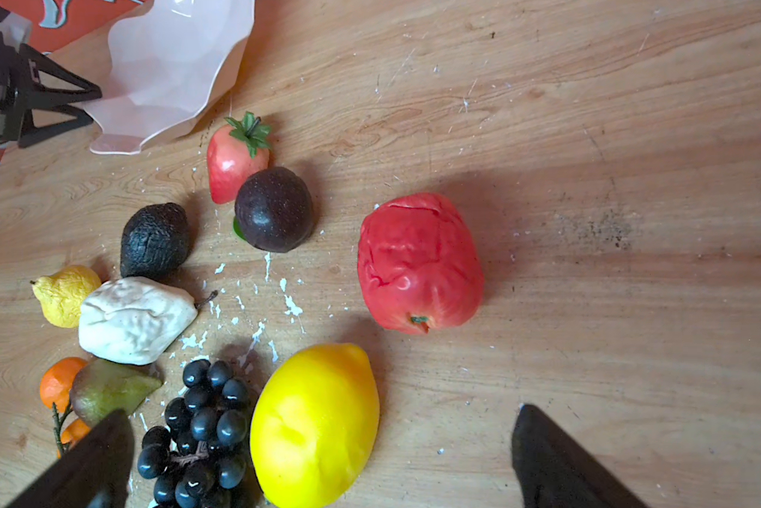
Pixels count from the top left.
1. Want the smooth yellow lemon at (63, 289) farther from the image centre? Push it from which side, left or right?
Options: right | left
right
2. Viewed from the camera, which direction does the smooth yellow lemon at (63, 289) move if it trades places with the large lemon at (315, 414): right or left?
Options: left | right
right
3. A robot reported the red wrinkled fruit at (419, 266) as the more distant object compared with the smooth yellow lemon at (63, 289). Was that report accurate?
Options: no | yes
no
